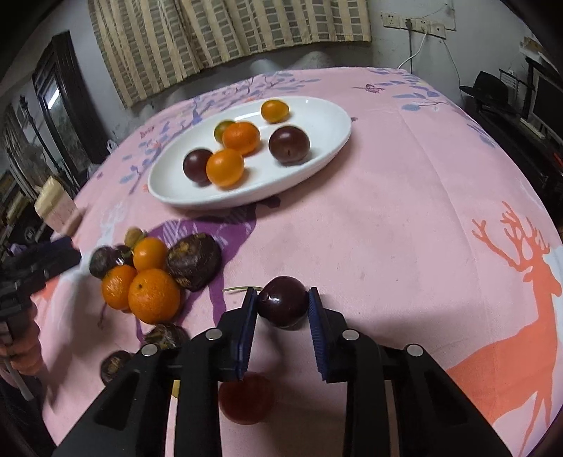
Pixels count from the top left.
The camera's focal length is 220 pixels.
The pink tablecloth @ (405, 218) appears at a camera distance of 0.148 m.
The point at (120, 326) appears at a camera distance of 0.147 m.
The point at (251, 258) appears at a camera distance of 0.161 m.
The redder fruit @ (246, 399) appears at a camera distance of 0.082 m.
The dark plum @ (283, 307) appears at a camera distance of 0.110 m.
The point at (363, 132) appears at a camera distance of 0.231 m.
